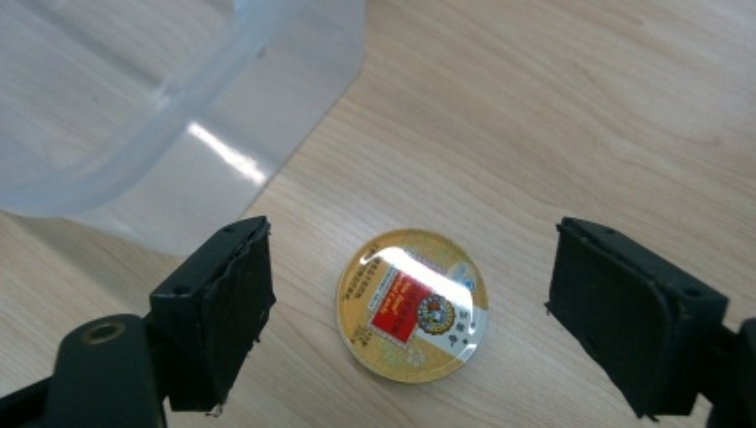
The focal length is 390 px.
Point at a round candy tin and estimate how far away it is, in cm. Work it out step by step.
Pixel: (410, 298)
Endpoints: (412, 230), (412, 382)
Size in the image = 382 − 230 = 152 px
Real size ≈ 6.8 cm
Distance = focal length × real size / size in the image = 390 × 6.8 / 152 = 17.4 cm
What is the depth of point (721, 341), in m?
0.062
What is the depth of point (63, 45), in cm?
24.1
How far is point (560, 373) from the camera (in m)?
0.190
